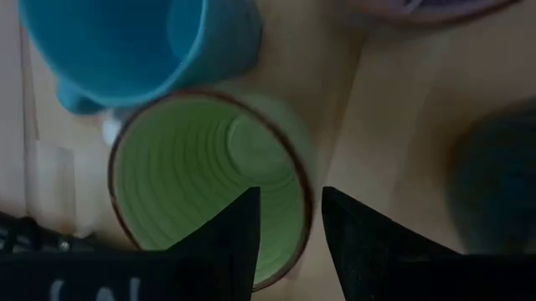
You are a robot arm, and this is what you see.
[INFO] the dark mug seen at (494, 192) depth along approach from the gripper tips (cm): 5.9
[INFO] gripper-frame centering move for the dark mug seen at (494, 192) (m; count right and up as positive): (+0.135, -0.028)
